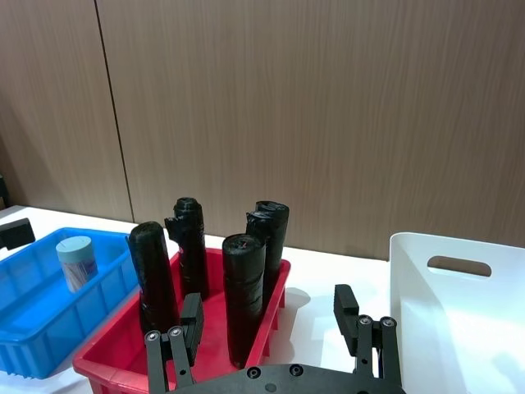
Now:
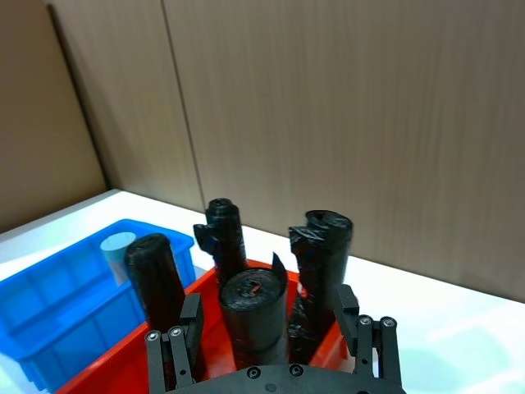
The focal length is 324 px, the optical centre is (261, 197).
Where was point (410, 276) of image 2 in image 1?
[314, 253]
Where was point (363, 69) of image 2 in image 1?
[279, 105]
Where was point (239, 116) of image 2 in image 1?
[174, 135]
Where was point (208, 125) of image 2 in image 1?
[143, 142]
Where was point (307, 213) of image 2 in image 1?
[256, 203]
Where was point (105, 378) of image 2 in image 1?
[110, 341]
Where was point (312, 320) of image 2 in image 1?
[263, 278]
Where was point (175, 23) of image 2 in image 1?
[113, 50]
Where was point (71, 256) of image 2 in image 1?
[16, 264]
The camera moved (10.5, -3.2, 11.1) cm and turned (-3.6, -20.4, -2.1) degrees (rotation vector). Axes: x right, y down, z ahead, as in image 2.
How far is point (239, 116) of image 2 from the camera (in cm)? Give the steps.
Same point in image 1: (174, 135)
Lens distortion: small
With the camera's turn undone = (174, 135) rotated by (3.6, 20.4, 2.1) degrees = (294, 115)
Shift in x = 294 - 239 = 55 px
Pixels from centre = 294 - 261 = 33 px
Depth = (focal length · move right - pixels from centre · move ahead) / shift = (324 · 10.5 - 33 · 11.1) / 55 = (3402 - 366.3) / 55 = 3035.7 / 55 = 55.2 cm
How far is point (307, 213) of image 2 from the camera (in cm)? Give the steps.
Same point in image 1: (256, 203)
Lens distortion: small
With the camera's turn undone = (256, 203) rotated by (3.6, 20.4, 2.1) degrees = (376, 184)
Shift in x = 376 - 307 = 69 px
Pixels from centre = 376 - 261 = 115 px
Depth = (focal length · move right - pixels from centre · move ahead) / shift = (324 · 10.5 - 115 · 11.1) / 69 = (3402 - 1276.5) / 69 = 2125.5 / 69 = 30.8 cm
